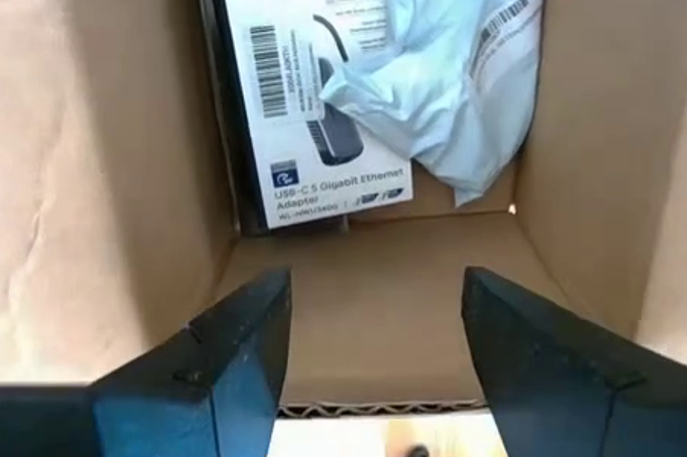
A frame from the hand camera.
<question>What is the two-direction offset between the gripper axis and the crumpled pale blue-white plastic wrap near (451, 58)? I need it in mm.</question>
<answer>Right by 46 millimeters, then up by 38 millimeters.</answer>
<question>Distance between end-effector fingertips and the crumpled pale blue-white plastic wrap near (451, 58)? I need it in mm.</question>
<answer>168 millimeters.</answer>
